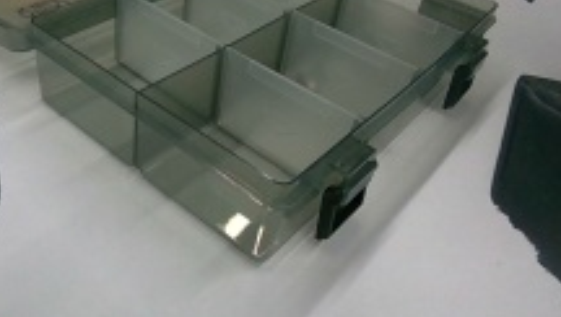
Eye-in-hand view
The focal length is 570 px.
Operator: How much deeper does pixel (442,40) sit in the image than pixel (331,185)?
A) 0.039 m B) 0.082 m
Robot: B) 0.082 m
Operator: Find the depth of pixel (357,107).
A) 0.436 m B) 1.211 m C) 0.726 m D) 0.261 m
Robot: D) 0.261 m
Operator: How far does the camera sit from pixel (502,126)?
A) 0.113 m B) 0.070 m C) 0.300 m D) 0.184 m
Robot: C) 0.300 m
Operator: Report the depth value at pixel (48,84).
A) 0.447 m B) 0.229 m C) 0.873 m D) 1.704 m
Robot: B) 0.229 m
Operator: Distance from pixel (502,126) to pixel (331,185)?
A) 0.144 m B) 0.080 m
Robot: A) 0.144 m
